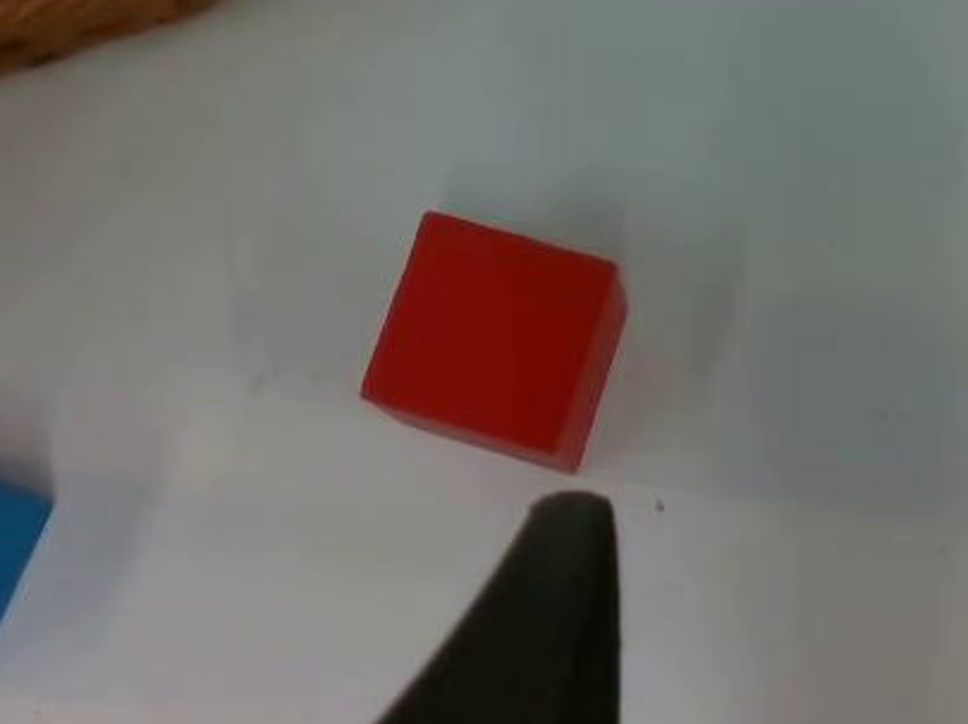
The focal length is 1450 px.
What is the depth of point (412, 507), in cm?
38.1
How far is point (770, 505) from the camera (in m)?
0.379
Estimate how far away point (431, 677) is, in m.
0.084
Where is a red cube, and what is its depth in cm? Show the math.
Pixel: (495, 352)
Edges: (466, 440), (528, 240)
Size in pixels = sqrt((528 - 466)^2 + (440 - 240)^2) = 209 px
Physical size: about 5.0 cm
Depth = focal length * physical size / size in pixels = 1450 * 5.0 / 209 = 34.7 cm
